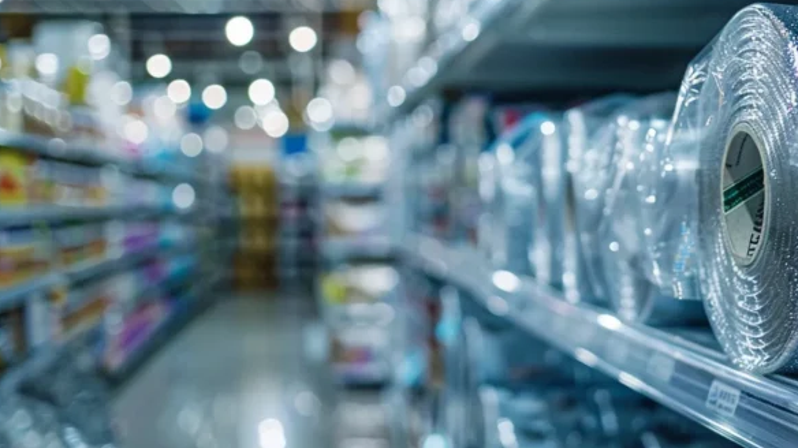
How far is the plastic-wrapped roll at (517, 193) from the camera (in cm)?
207.0
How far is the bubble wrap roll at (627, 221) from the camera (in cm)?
141.3
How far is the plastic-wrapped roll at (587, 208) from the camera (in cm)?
162.2
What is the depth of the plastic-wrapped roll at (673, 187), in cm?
125.5
